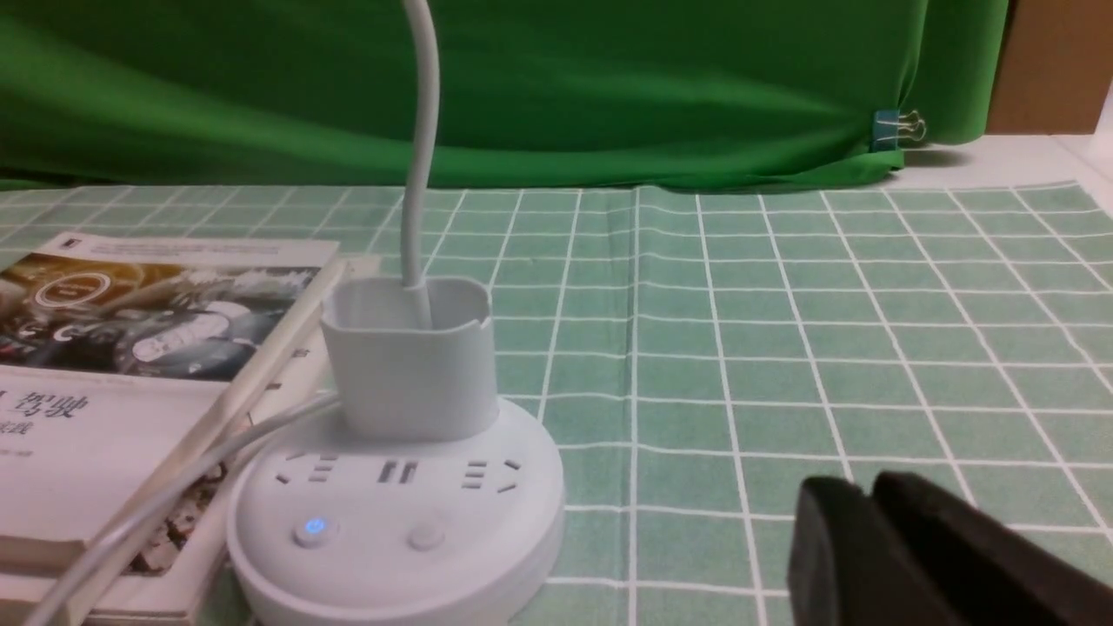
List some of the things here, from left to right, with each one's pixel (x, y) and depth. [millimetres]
- book: [123, 361]; 384 mm
- book: [163, 574]; 311 mm
- round white power strip: [328, 525]; 299 mm
- white plastic cup: [396, 379]; 324 mm
- green cloth: [702, 94]; 637 mm

